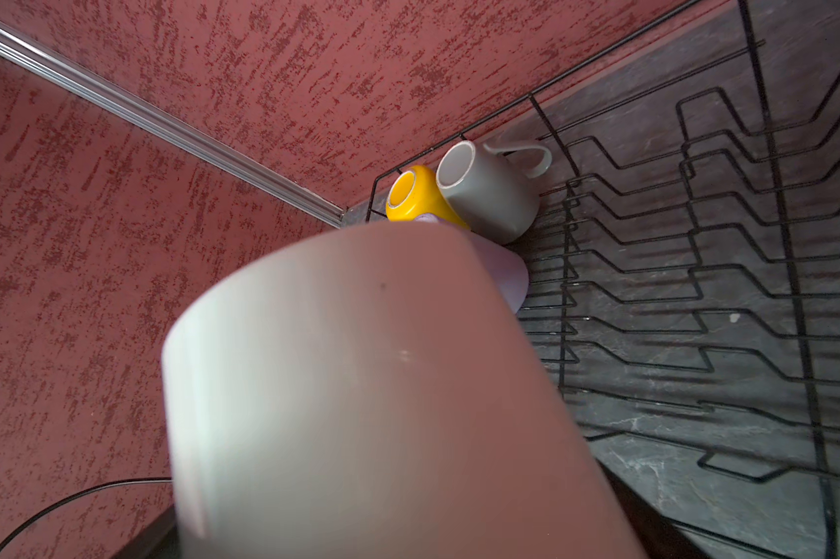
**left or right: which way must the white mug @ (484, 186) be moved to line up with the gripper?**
left

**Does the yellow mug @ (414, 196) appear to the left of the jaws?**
no

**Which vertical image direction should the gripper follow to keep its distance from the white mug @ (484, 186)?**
down

